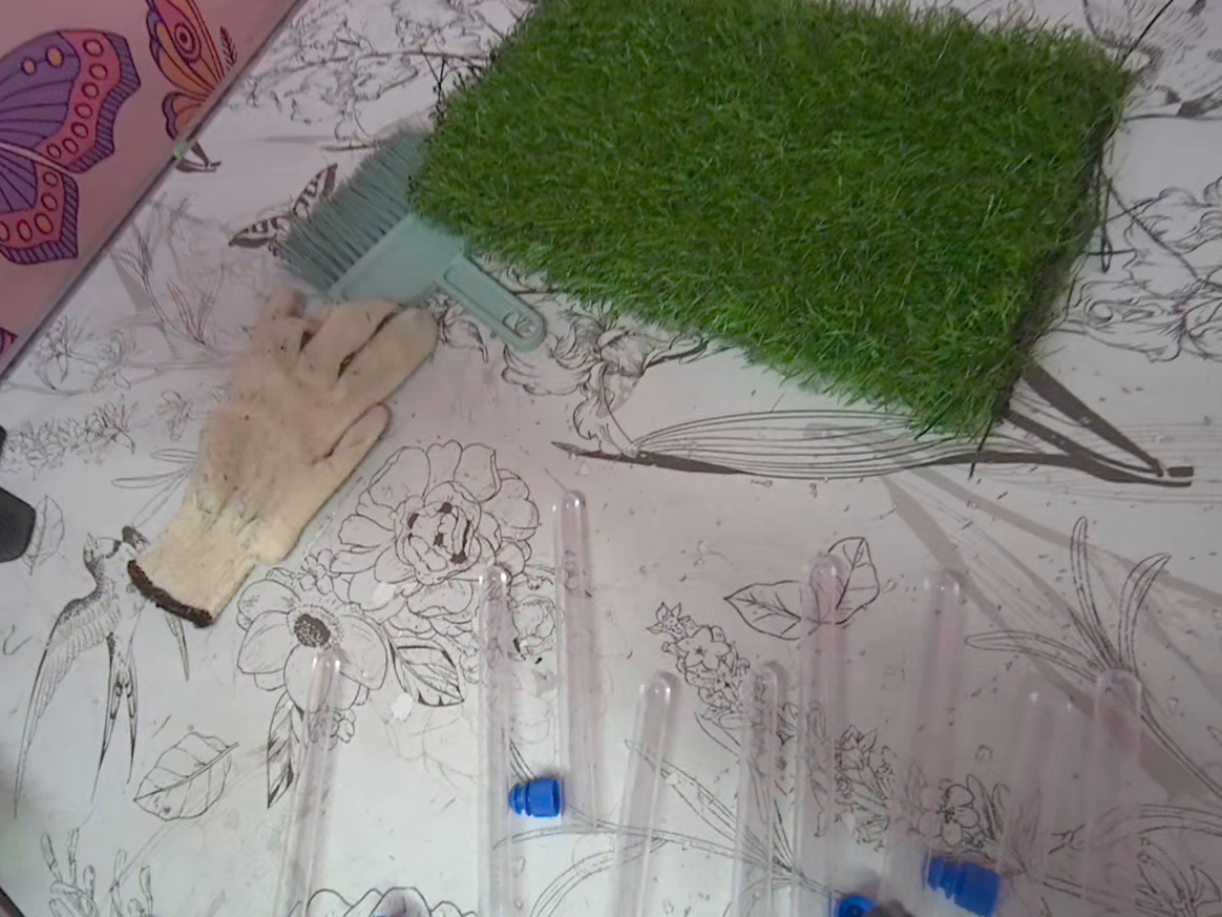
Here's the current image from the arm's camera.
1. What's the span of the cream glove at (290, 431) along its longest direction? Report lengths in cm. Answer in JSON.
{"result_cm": 19.3}
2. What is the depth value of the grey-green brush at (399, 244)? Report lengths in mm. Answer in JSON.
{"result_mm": 445}
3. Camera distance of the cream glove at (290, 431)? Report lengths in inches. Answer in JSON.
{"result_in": 15.8}
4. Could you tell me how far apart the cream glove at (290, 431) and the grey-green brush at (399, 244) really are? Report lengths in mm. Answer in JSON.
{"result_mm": 136}
